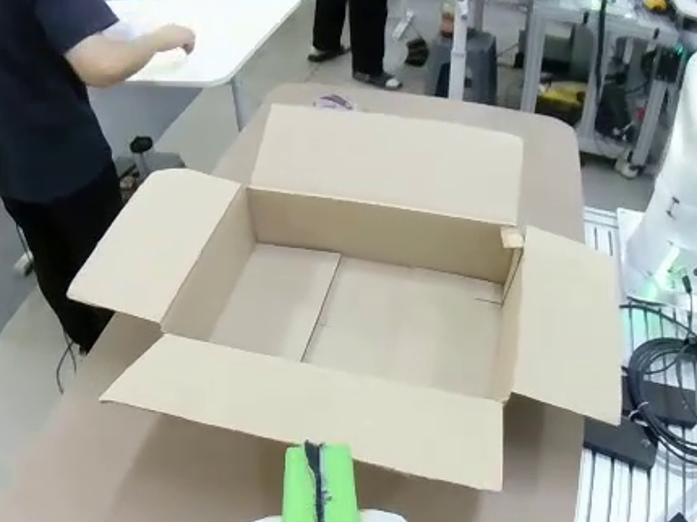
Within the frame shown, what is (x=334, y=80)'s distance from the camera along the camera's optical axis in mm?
3093

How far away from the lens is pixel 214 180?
737 millimetres

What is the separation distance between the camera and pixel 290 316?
72.0 centimetres

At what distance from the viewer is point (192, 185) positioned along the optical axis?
0.72m

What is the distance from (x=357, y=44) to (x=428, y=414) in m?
2.69

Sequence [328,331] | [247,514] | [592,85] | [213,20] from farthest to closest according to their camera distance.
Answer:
1. [592,85]
2. [213,20]
3. [328,331]
4. [247,514]

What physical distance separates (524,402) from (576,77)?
256.9 cm

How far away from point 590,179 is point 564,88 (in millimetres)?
468

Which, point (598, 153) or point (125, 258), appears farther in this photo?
point (598, 153)

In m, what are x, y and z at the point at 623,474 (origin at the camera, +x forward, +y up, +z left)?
(0.712, -0.281, -0.387)

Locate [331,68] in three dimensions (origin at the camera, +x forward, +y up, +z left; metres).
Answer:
(3.191, 1.081, 0.077)

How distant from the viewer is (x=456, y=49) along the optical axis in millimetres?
2339

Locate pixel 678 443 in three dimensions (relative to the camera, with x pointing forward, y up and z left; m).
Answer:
(0.709, -0.241, -0.472)

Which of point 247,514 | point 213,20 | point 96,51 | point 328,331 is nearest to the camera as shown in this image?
point 247,514

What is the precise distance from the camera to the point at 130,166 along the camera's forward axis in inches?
69.43

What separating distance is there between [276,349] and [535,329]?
29.9cm

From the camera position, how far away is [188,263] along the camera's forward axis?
637mm

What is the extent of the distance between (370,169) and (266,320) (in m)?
0.23

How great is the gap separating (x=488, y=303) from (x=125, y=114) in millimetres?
2651

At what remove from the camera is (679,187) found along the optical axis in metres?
0.83

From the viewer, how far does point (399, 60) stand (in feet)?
10.72

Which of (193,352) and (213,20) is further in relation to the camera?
(213,20)

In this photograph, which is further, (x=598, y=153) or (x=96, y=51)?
(x=598, y=153)
